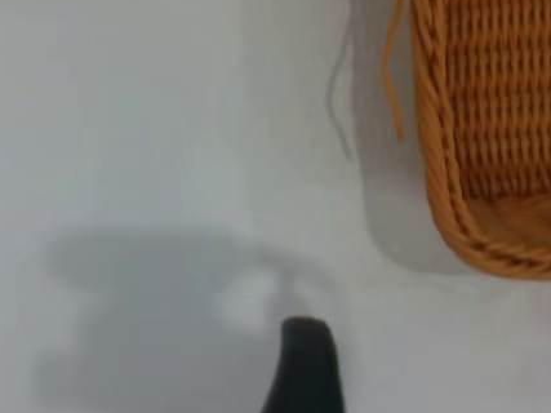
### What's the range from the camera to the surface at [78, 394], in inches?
About 16.4 inches.

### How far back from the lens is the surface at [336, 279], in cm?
43.4 centimeters from the camera.

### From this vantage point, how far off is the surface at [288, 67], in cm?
It's 44.1 centimeters away.

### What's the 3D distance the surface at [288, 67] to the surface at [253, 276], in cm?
It's about 11.8 centimeters.

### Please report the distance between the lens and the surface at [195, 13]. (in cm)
43.8 centimeters or so.

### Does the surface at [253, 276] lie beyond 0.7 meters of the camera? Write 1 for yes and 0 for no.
0

